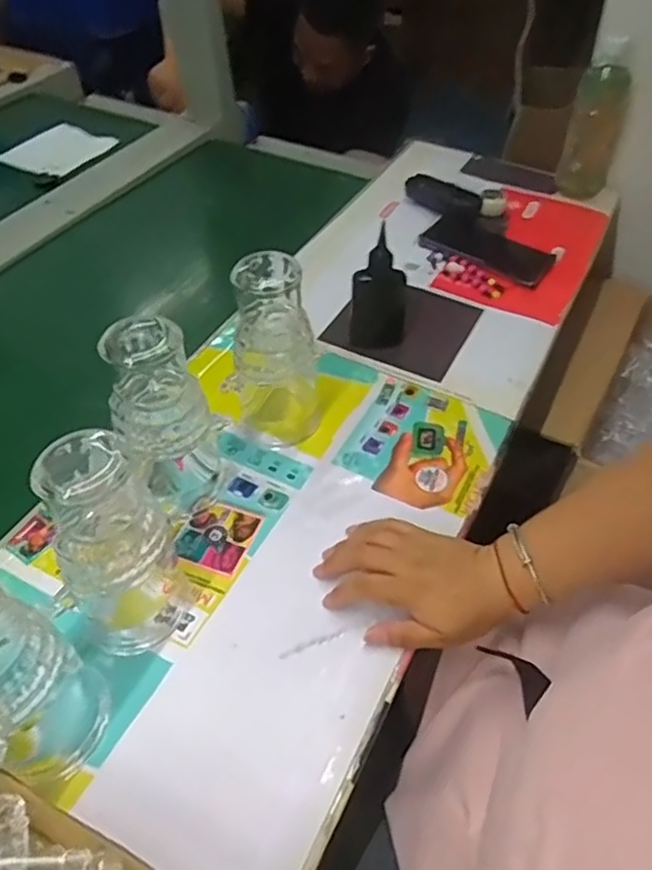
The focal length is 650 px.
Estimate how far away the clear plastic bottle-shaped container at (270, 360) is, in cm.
56.8
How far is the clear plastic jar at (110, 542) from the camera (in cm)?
43.3
